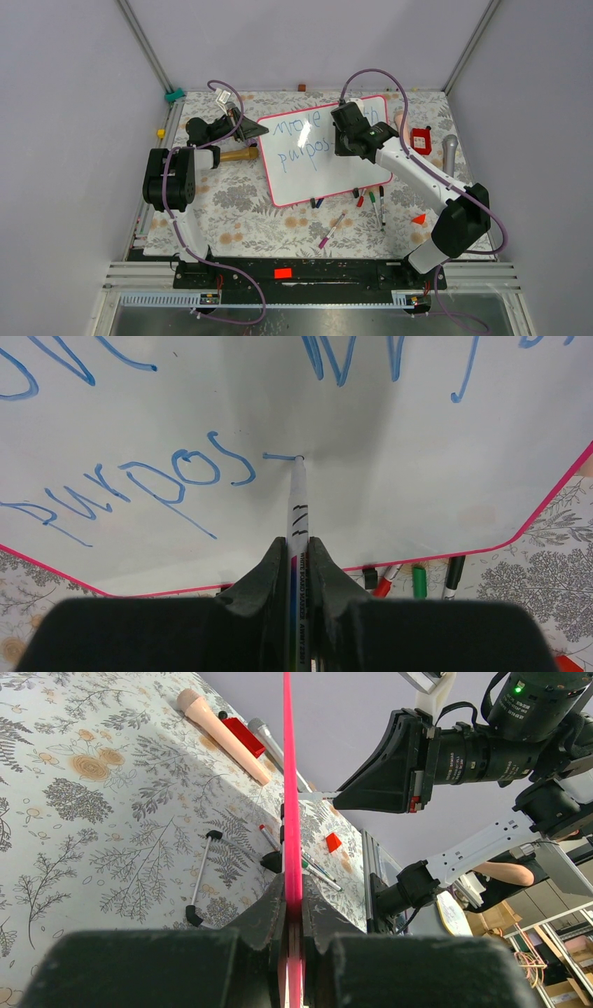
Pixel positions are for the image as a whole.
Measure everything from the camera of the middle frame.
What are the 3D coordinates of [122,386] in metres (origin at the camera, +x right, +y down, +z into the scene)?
(-0.077, -0.052, 0.129)

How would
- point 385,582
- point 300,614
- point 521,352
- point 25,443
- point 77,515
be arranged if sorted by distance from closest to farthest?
point 300,614
point 521,352
point 25,443
point 77,515
point 385,582

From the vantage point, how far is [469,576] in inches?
12.54

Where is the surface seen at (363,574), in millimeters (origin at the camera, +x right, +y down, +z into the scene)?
(65, 67, 308)

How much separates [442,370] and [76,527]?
0.250 m

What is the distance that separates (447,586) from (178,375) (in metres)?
0.313

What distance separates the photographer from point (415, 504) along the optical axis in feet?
0.709

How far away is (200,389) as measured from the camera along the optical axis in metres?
0.132

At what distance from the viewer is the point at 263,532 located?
235 millimetres

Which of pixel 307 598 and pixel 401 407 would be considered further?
pixel 401 407

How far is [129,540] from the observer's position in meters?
0.234

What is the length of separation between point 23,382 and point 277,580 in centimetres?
13.5

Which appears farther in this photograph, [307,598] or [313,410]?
[313,410]

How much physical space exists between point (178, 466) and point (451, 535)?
0.728ft

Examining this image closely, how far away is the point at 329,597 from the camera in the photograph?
0.249 feet

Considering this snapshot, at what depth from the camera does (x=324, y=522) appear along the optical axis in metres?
0.228

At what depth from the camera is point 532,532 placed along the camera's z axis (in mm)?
308
